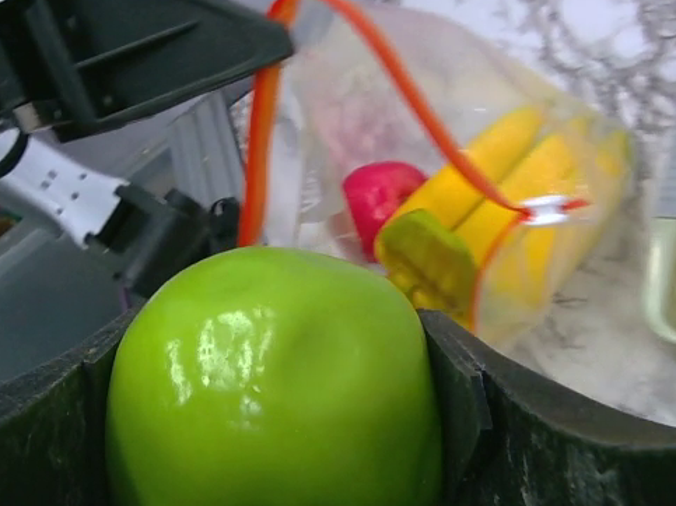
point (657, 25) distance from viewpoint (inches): 16.9
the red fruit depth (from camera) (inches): 15.4
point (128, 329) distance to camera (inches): 4.4
